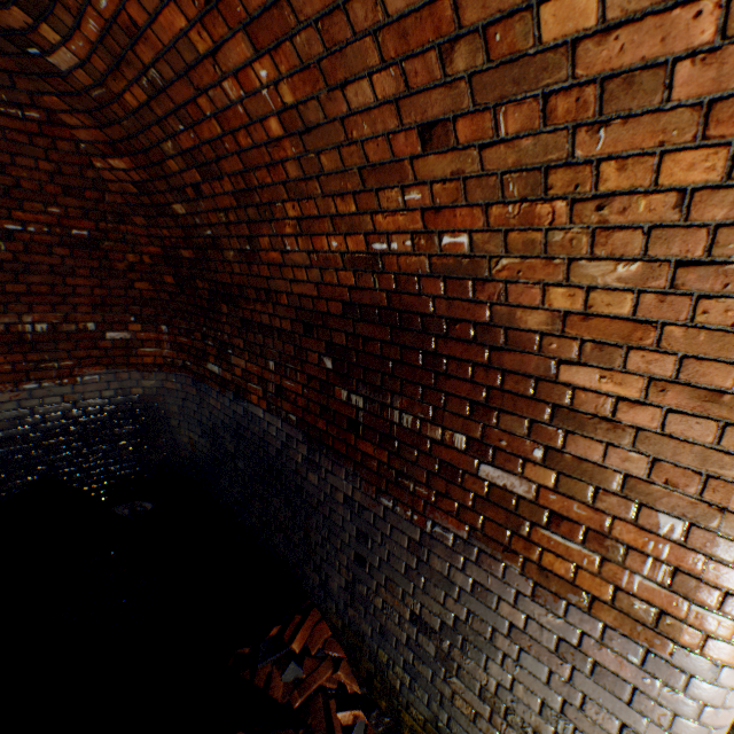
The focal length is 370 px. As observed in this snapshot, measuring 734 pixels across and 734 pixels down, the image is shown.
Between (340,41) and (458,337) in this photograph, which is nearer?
(340,41)

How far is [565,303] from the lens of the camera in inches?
49.4

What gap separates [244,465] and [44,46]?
10.3ft

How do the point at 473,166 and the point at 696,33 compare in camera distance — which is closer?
the point at 696,33

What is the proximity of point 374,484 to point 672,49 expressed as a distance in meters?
2.14

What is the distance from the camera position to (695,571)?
4.00 feet

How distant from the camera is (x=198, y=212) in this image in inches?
107

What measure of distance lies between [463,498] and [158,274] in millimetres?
3588

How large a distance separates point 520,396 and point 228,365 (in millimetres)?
2729

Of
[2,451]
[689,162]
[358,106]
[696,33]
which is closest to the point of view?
[696,33]

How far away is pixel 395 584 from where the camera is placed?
7.41 ft

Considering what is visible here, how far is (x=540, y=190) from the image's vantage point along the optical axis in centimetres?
112

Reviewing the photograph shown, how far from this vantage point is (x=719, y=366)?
3.42ft

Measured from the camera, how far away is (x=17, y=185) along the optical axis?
9.41 feet

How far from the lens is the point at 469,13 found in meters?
0.94

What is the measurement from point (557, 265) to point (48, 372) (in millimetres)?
4486

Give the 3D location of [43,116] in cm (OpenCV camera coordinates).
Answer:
(-222, -172, 252)

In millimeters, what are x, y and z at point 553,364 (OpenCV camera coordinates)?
(698, -11, 1375)

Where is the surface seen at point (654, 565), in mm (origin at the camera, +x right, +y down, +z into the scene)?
(1018, 705, 1300)

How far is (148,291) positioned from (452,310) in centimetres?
353

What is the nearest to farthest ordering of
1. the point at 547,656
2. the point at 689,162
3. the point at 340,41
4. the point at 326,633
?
the point at 689,162 < the point at 340,41 < the point at 547,656 < the point at 326,633

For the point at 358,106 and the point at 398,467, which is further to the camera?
the point at 398,467

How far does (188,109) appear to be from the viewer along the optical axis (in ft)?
6.24
